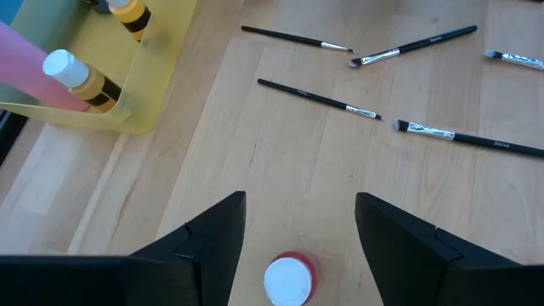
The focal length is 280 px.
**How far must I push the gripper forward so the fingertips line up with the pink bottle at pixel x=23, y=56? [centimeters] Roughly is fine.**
19 centimeters

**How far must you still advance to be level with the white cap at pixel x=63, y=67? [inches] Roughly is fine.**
6 inches

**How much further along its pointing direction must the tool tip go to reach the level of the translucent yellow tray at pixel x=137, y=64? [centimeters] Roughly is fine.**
19 centimeters

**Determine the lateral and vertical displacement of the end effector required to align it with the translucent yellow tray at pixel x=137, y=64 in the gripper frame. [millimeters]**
149 millimeters to the left, 48 millimeters up

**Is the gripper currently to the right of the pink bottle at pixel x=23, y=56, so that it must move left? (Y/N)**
Y

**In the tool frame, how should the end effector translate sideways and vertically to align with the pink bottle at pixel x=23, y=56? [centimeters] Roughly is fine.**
26 centimeters to the left, 6 centimeters up

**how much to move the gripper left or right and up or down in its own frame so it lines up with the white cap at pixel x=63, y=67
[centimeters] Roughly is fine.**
20 centimeters to the left, 5 centimeters up

